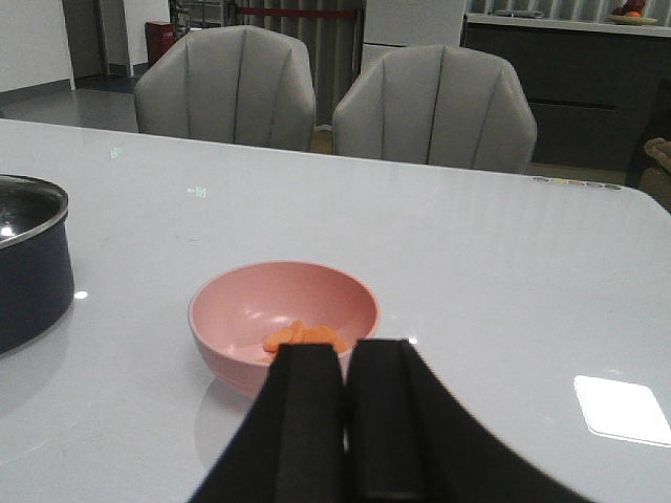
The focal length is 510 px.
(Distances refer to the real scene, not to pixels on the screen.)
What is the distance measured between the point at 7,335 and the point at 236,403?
0.19m

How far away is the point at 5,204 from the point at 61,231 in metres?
0.12

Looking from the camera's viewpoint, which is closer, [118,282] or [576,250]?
[118,282]

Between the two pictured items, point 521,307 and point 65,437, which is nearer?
point 65,437

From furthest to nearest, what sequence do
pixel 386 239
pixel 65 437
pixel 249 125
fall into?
pixel 249 125
pixel 386 239
pixel 65 437

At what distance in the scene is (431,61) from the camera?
130.6cm

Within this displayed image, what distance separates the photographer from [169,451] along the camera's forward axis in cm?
32.3

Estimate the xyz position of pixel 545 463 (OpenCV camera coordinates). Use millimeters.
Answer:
(131, 142, 330)

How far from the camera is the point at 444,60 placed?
1307 mm

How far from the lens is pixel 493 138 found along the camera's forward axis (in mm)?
1249

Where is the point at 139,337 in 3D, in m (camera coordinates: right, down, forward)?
(-0.164, 0.080, 0.425)

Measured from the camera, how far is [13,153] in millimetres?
852

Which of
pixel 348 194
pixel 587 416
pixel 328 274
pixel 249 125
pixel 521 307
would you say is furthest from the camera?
pixel 249 125

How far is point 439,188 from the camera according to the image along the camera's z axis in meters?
0.80

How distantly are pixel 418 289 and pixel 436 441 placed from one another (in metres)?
0.44

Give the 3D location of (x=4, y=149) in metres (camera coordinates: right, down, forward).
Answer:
(-0.564, -0.153, 0.871)

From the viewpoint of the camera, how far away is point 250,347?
1.341 feet

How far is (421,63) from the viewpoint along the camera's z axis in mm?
1302

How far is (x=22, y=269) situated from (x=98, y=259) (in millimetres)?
156

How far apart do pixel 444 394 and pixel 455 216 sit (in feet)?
2.03

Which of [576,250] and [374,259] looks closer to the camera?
[374,259]

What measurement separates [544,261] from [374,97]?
0.80 m

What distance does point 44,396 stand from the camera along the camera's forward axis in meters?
0.36
